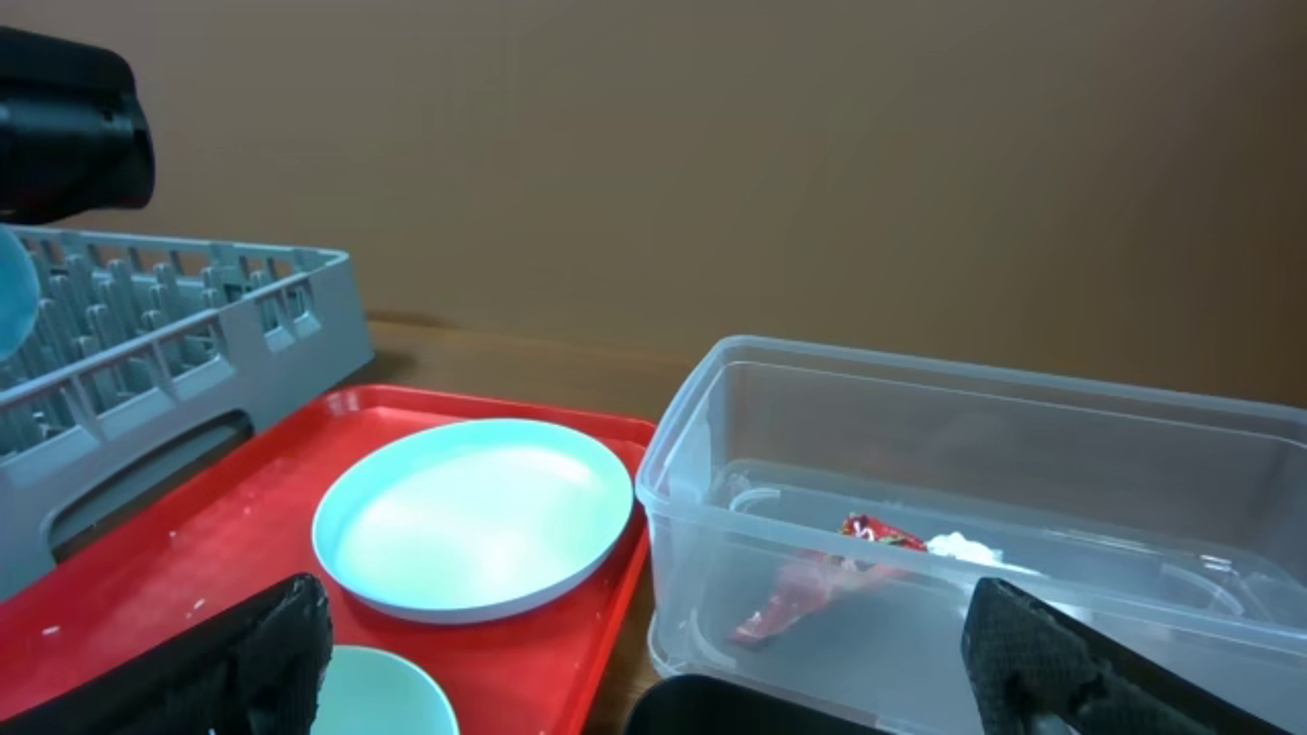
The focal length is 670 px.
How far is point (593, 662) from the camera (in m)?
0.299
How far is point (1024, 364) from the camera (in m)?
0.559
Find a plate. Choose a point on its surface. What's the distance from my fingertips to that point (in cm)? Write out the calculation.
Where the fingertips would meet: pixel (646, 608), depth: about 9.5 cm
Plate: pixel (474, 517), depth: about 40.2 cm
Ahead = object depth - fingertip depth = 40.2 - 9.5 = 30.7 cm
Right of the fingertips: about -10.5 cm
Down from the fingertips: about 5.8 cm
Distance = sqrt(ahead^2 + right^2 + down^2) = sqrt(30.7^2 + (-10.5)^2 + 5.8^2) = 33.0 cm
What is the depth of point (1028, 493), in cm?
38.7
